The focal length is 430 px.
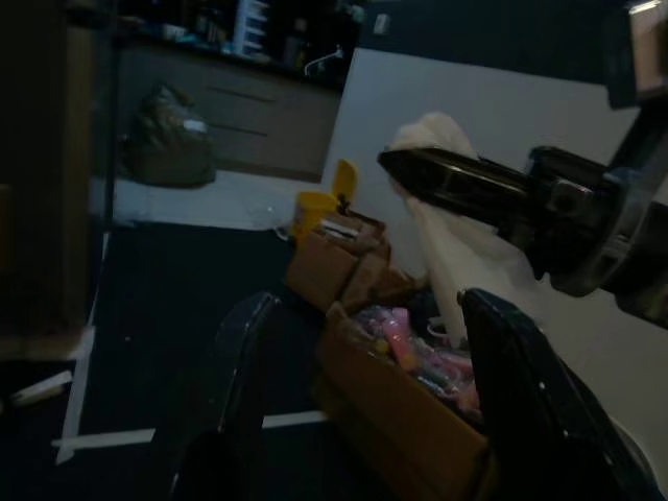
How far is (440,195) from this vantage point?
0.611ft

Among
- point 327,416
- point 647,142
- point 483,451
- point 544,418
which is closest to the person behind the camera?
point 544,418

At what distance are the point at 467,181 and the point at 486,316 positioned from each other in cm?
10.1

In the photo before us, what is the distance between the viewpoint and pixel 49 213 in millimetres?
1021

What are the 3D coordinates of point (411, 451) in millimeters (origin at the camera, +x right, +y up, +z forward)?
(166, -460, 953)

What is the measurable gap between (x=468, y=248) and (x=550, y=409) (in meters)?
0.13

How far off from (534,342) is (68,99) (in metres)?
1.13

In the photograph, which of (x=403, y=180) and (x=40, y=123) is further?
(x=40, y=123)

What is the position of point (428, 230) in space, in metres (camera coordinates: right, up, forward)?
(0.041, 0.007, 0.194)

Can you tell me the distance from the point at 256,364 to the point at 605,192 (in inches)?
6.21

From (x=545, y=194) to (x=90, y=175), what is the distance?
1.10 metres

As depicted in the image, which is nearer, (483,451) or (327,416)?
(483,451)

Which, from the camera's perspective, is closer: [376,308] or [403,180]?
[403,180]

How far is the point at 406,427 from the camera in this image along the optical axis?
96.2cm

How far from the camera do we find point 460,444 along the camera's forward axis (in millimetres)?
879

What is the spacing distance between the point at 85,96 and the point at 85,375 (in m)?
0.67

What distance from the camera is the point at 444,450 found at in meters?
0.90

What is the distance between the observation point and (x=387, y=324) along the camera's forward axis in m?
1.03

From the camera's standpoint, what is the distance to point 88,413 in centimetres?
96.1

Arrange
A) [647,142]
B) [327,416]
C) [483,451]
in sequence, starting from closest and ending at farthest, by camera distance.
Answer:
1. [647,142]
2. [483,451]
3. [327,416]

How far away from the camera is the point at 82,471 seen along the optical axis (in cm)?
85.0

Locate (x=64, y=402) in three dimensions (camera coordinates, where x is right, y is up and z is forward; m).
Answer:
(-0.625, -0.357, 0.970)

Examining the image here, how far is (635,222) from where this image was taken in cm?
16.2
